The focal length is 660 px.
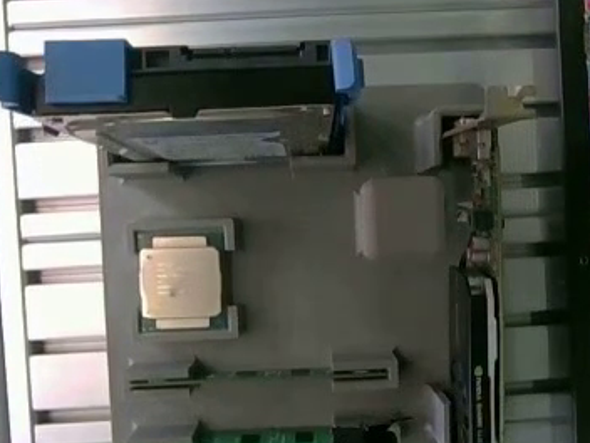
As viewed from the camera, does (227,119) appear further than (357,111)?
No

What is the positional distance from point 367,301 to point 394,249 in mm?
141

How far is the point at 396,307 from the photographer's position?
0.366 meters

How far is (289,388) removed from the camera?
36.7cm

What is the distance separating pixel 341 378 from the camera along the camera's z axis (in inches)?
13.66

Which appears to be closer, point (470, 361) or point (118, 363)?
point (470, 361)

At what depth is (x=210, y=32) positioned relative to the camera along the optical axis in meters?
0.379

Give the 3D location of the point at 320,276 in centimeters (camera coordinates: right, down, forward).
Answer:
(1.5, 3.1, 36.8)

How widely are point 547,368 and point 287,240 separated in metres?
0.167

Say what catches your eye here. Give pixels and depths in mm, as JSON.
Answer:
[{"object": "greener ram", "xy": [248, 442], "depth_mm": 356}, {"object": "tray", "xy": [304, 269], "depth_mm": 368}]

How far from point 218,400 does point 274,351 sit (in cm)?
4.1

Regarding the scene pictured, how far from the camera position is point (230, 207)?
37.0 centimetres

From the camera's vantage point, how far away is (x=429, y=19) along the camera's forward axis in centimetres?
37.6

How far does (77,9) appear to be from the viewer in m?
0.382

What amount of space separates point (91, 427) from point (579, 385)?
279 mm

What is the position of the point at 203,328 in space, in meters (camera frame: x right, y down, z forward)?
(-0.049, 0.058, 0.359)

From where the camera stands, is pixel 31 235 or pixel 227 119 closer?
pixel 227 119

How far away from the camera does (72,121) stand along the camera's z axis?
23.1 centimetres
